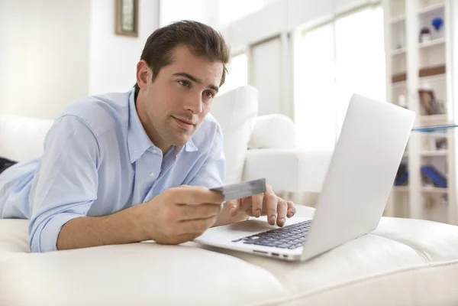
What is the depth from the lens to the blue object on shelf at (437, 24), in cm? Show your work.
Edges: (437, 17), (437, 30)
Actual size across the view ≈ 13.2 cm
Apparent size = 30 − 17 = 13 px
Focal length ≈ 420 px
Depth = focal length × actual size / apparent size = 420 × 13.2 / 13 = 426.5 cm
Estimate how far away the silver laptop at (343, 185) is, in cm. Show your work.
Edges: (196, 240), (414, 113)
Actual size across the view ≈ 43.2 cm
Apparent size = √((414 − 196)² + (240 − 113)²) = 252 px
Depth = focal length × actual size / apparent size = 420 × 43.2 / 252 = 72.0 cm
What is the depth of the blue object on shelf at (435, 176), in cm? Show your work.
Edges: (423, 165), (446, 187)
Actual size across the view ≈ 32.0 cm
Apparent size = √((446 − 423)² + (187 − 165)²) = 32 px
Depth = focal length × actual size / apparent size = 420 × 32.0 / 32 = 420.0 cm
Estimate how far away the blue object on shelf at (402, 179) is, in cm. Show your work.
Edges: (405, 171), (405, 185)
Actual size across the view ≈ 14.4 cm
Apparent size = 185 − 171 = 14 px
Depth = focal length × actual size / apparent size = 420 × 14.4 / 14 = 432.0 cm
